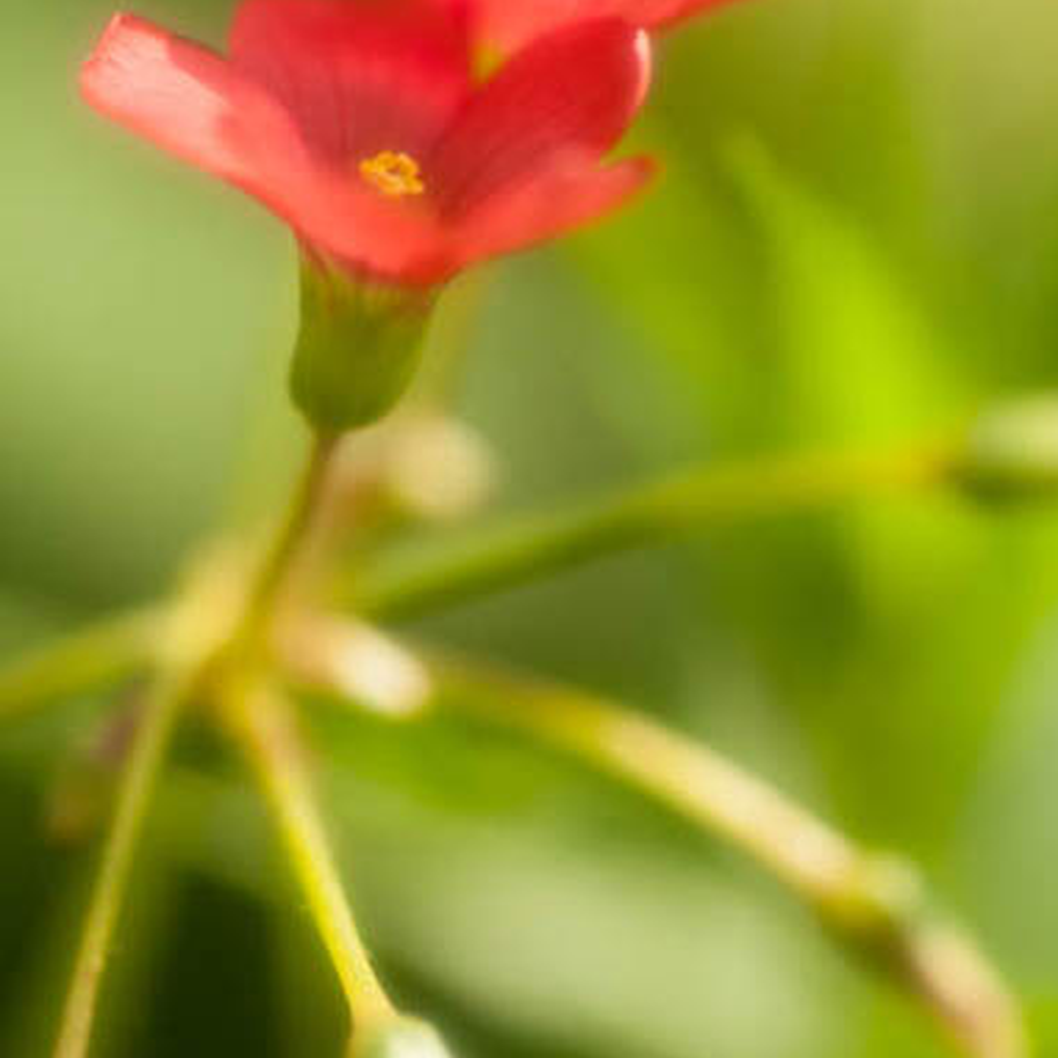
Question: camera to the red flower near (384,120) distance pls
Give it in mm. Leave out the unit.
Answer: 142

Question: camera to the flower stalk near (720,809) distance pls
Give it in mm. Leave out the unit.
Answer: 160

Question: For a two-finger grasp, how wide is the flower stalk near (720,809) (mm)? Leave out the unit.
Answer: 2

Question: Could you work out the distance between the red flower near (384,120) and the flower stalk near (720,809) (mm)? Leave out the unit.
Answer: 31

Question: how long is the thing, the flower stalk near (720,809)
Give it in mm. Leave out the unit.
Answer: 29

